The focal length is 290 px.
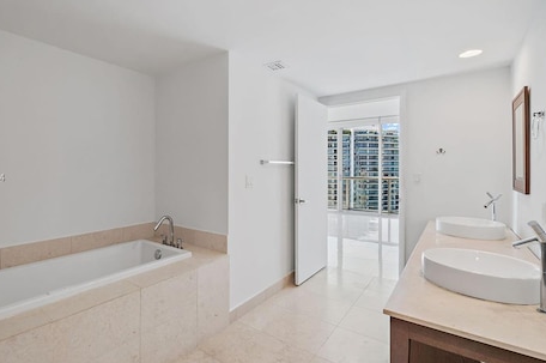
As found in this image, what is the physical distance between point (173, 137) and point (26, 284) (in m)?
1.63

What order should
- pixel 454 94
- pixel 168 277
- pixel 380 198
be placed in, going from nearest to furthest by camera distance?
pixel 168 277 < pixel 454 94 < pixel 380 198

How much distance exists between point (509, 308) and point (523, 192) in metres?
1.27

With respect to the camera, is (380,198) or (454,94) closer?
(454,94)

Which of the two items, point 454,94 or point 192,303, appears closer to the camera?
point 192,303

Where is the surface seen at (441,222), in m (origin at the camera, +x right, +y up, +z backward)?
(1.31, -0.32, -2.51)

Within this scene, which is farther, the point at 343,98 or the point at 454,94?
the point at 343,98

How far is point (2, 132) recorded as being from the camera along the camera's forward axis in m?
1.74

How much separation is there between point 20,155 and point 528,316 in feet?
9.53

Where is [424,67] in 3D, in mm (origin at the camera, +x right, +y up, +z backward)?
(1393, 1082, -2919)

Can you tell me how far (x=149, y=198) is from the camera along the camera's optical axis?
2.76m

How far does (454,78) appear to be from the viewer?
3.20 metres

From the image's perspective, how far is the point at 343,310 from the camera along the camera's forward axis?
2.69 metres

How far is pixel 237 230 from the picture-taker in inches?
95.5

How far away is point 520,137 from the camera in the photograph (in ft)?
7.56

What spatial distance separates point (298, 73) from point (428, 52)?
3.57 feet

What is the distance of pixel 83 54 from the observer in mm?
2178

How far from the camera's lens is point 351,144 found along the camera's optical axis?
6.37 meters

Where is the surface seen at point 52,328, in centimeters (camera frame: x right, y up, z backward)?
(-106, -70, -123)

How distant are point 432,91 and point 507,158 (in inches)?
36.9

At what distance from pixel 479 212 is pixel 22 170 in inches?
160

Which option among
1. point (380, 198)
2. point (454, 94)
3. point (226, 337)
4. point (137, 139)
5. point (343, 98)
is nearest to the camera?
point (226, 337)

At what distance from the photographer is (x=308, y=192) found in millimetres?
3347
